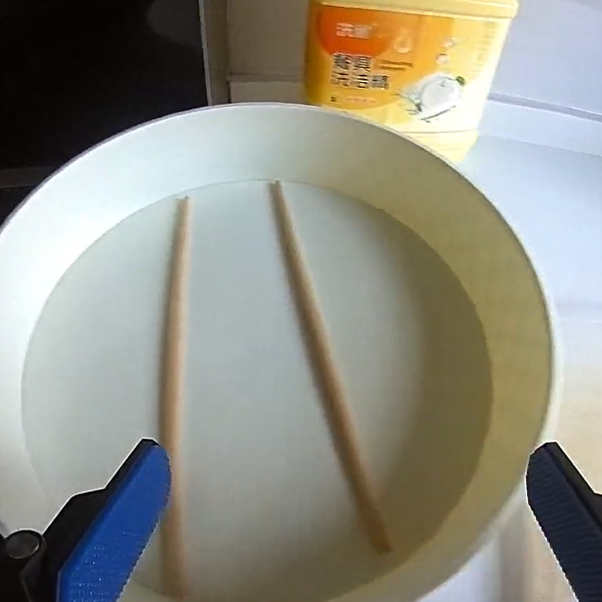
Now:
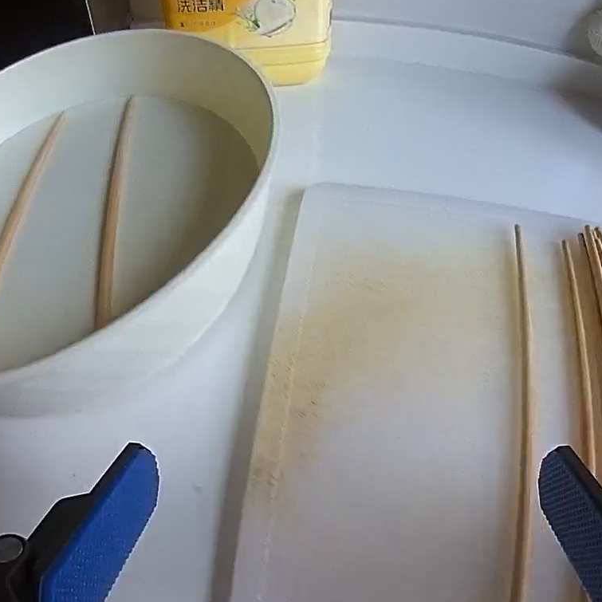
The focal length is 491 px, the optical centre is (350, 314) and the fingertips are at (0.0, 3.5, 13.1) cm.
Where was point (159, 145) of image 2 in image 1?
[341, 252]
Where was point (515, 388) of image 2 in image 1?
out of view
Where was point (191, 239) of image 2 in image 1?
[434, 382]
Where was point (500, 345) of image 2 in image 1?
out of view
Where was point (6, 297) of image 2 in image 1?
[201, 455]
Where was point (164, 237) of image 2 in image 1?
[400, 379]
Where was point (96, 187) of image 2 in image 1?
[281, 303]
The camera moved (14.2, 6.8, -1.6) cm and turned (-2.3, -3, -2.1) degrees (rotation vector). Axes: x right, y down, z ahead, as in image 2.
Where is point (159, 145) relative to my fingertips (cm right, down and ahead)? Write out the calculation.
Same point in image 1: (341, 252)
Lens distortion: too large to triangulate
Depth by eye ≈ 30.5 cm
Right of the camera ≈ -13.1 cm
Down from the camera ≈ -11.6 cm
From the fingertips = (right, down, depth) - fingertips = (-13.1, -11.6, 30.5) - (0.0, 3.5, 13.1) = (-13.1, -15.1, 17.4) cm
Between the fingers? no
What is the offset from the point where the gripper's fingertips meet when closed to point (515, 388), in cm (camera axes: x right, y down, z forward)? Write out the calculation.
Same point in image 1: out of view, so can't triangulate
Depth by eye ≈ 24.3 cm
Right of the camera ≈ 8.6 cm
Down from the camera ≈ 3.8 cm
From the fingertips = (right, down, depth) - fingertips = (8.6, 3.8, 24.3) - (0.0, 3.5, 13.1) = (8.6, 0.3, 11.2) cm
Between the fingers? no
